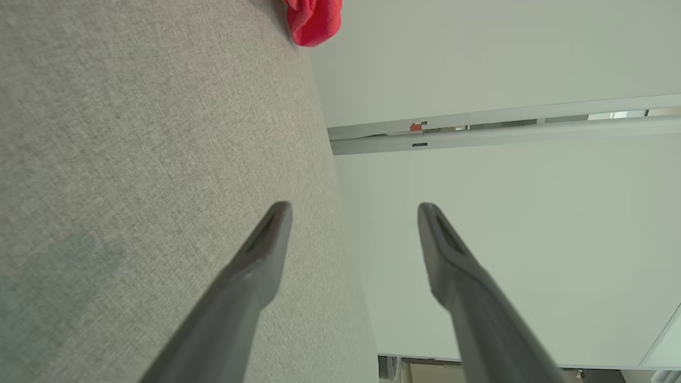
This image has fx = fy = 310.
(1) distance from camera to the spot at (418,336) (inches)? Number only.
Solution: 45.0
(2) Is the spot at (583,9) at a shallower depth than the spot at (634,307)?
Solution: Yes
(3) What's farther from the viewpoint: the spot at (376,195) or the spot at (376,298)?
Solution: spot at (376,298)
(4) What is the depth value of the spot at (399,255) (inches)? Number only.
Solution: 36.6
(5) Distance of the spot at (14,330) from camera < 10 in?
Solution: Yes
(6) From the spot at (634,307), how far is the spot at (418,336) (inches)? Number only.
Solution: 26.6
